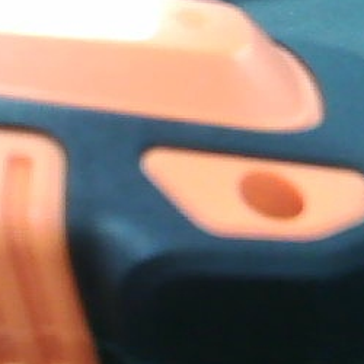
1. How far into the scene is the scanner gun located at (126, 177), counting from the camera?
6.4 cm
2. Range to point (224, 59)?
7.5 cm
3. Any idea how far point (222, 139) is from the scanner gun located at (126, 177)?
1.1 cm
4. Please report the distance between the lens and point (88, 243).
6.1 cm
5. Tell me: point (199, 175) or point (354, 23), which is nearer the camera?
point (199, 175)
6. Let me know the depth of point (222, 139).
6.8 cm
